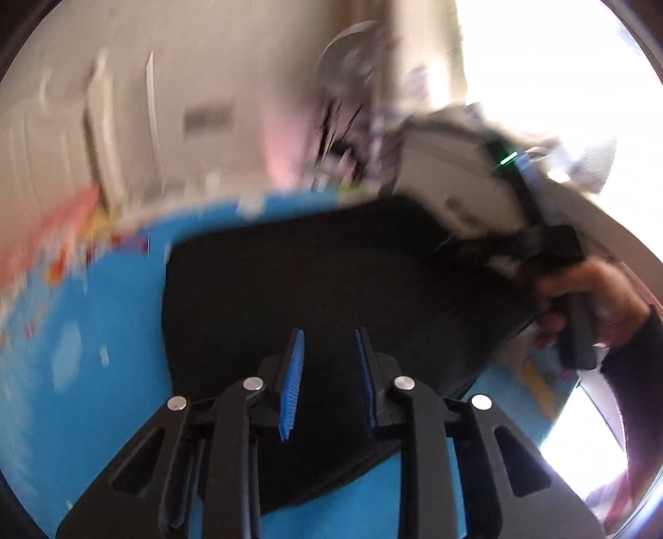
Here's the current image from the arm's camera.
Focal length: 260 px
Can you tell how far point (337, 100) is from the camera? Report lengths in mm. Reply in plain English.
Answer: Seen from the camera, point (337, 100) lies at a depth of 579 millimeters.
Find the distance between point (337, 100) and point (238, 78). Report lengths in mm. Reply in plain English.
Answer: The distance of point (337, 100) from point (238, 78) is about 331 millimeters.
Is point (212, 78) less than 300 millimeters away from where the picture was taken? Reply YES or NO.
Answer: NO.
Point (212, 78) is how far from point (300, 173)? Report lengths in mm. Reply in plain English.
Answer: The distance separating point (300, 173) and point (212, 78) is roughly 468 millimeters.
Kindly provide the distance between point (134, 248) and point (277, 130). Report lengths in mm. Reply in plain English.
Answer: Taking depth into account, point (134, 248) and point (277, 130) are 588 millimeters apart.
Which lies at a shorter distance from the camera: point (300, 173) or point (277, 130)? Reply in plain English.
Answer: Measured from the camera, the closer of point (300, 173) and point (277, 130) is point (277, 130).
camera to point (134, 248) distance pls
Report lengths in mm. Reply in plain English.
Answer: The z-distance from the camera to point (134, 248) is 386 millimeters.
